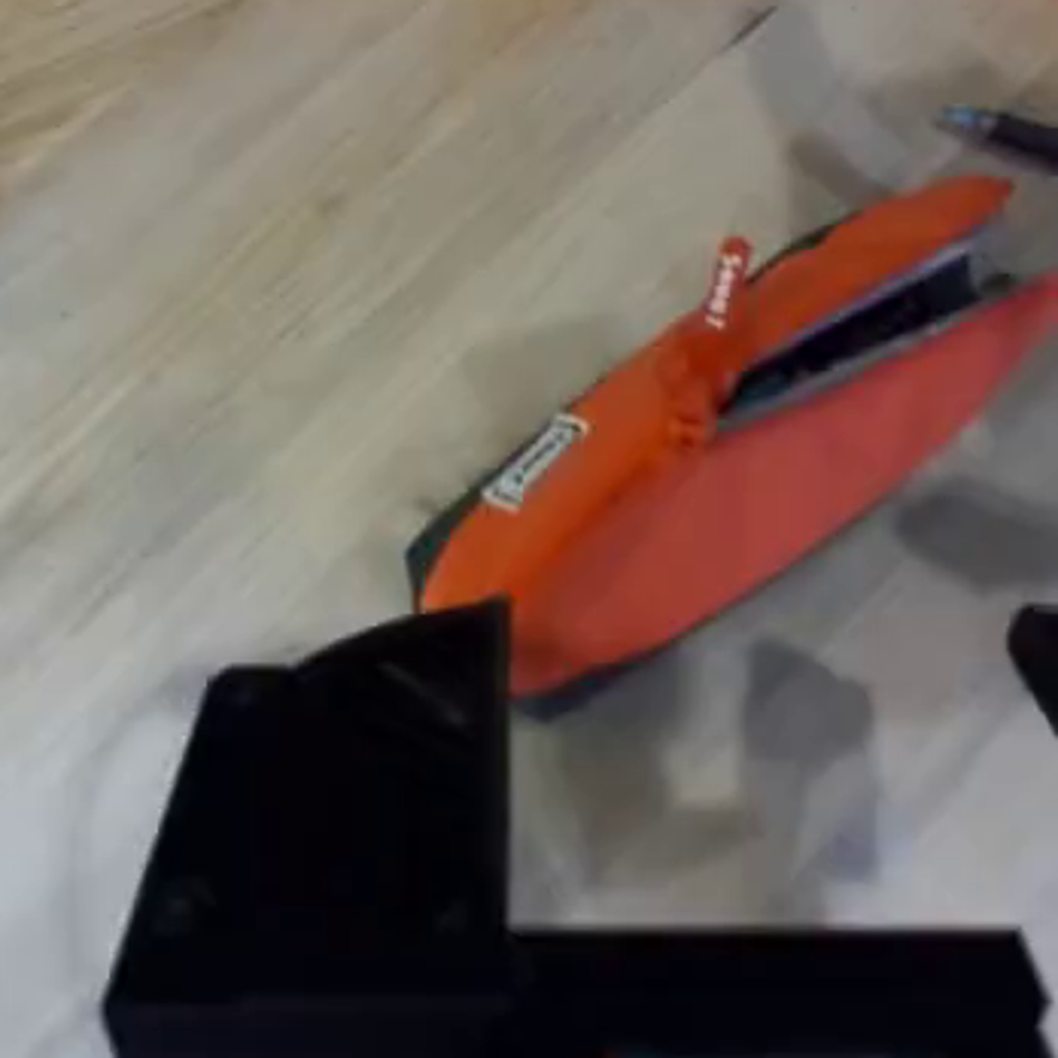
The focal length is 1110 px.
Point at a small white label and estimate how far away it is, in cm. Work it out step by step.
Location: (506, 494)
Endpoints: (496, 506), (574, 416)
Apparent span = sqrt((574 - 496)**2 + (506 - 416)**2) = 119 px
Physical span ~ 3.6 cm
Distance = focal length * physical span / apparent span = 1110 * 3.6 / 119 = 33.6 cm
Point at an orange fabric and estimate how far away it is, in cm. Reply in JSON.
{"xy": [639, 418], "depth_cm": 29.7}
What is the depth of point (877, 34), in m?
0.430
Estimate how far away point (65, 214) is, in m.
0.394
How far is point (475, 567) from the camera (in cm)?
32.3
